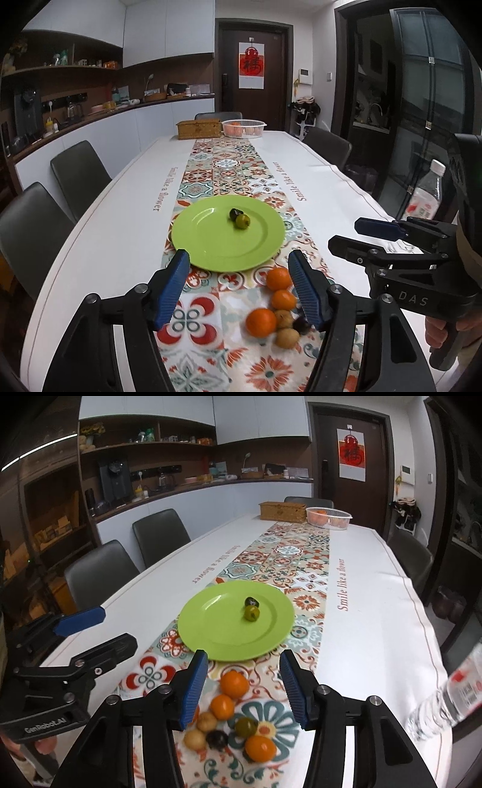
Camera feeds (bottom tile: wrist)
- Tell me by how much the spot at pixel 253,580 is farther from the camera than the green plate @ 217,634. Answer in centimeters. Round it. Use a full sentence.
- How much farther the spot at pixel 253,580 is than the green plate @ 217,634 from the camera: 14 cm.
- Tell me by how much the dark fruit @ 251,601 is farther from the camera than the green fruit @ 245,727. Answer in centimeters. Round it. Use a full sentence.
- How much farther the dark fruit @ 251,601 is than the green fruit @ 245,727 from the camera: 18 cm.
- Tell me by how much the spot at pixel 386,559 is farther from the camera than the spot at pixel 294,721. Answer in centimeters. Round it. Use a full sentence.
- How much farther the spot at pixel 386,559 is than the spot at pixel 294,721 from the camera: 34 cm.
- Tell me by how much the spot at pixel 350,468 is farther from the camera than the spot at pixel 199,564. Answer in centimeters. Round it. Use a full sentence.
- How much farther the spot at pixel 350,468 is than the spot at pixel 199,564 from the camera: 90 cm.
